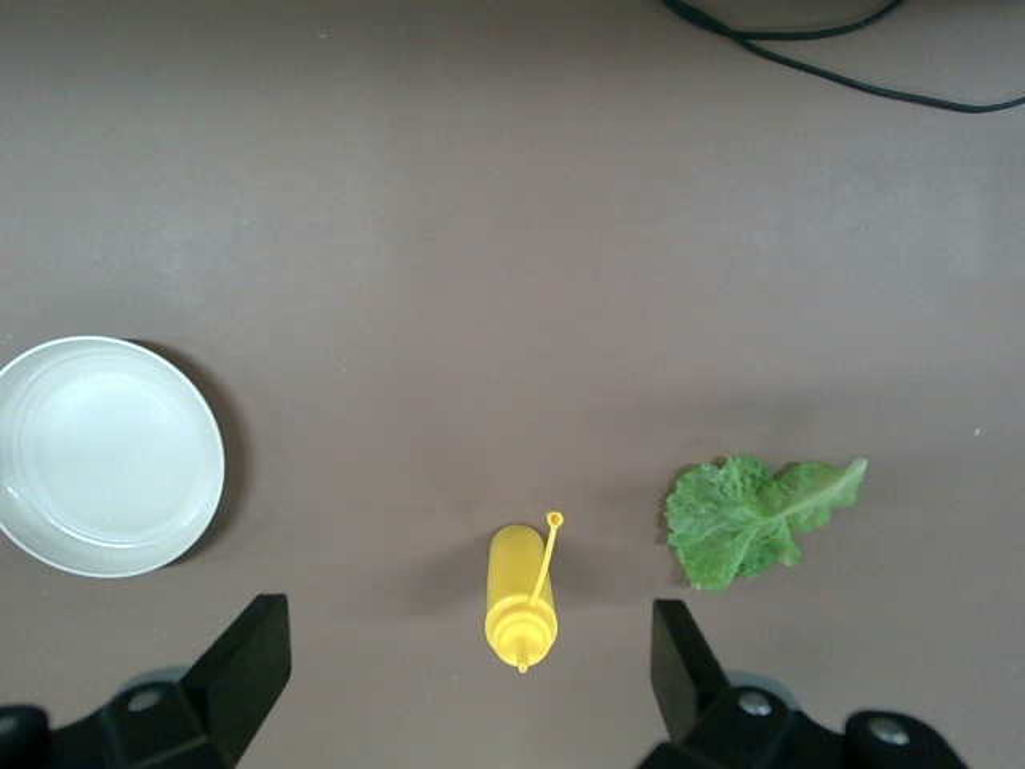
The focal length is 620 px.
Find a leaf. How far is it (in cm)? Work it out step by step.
Position in the image: (734, 513)
Opposite edges: (668, 541), (863, 477)
Size in pixels = sqrt((863 - 668)^2 + (541 - 477)^2) = 205 px
Real size ≈ 16.8 cm
Depth = focal length * real size / size in pixels = 620 * 16.8 / 205 = 50.8 cm
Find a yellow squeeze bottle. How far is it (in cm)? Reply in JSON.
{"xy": [521, 624], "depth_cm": 39.8}
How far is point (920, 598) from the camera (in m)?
0.566
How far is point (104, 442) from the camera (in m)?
0.513
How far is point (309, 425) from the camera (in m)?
0.523
